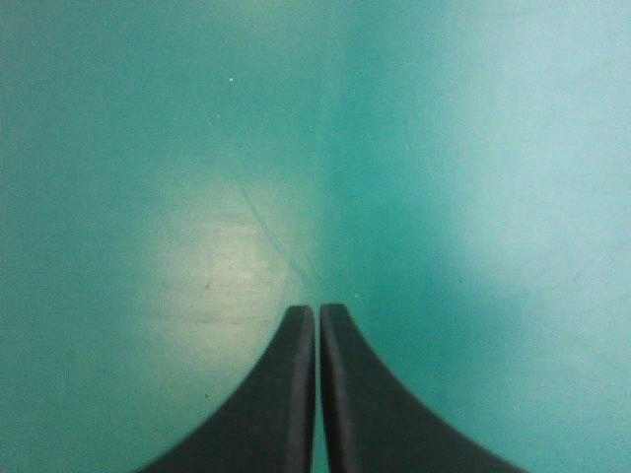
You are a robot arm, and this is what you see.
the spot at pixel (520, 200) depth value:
18 centimetres
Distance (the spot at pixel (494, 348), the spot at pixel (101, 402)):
17 centimetres
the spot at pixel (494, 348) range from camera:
18 centimetres
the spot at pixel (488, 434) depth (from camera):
18 centimetres
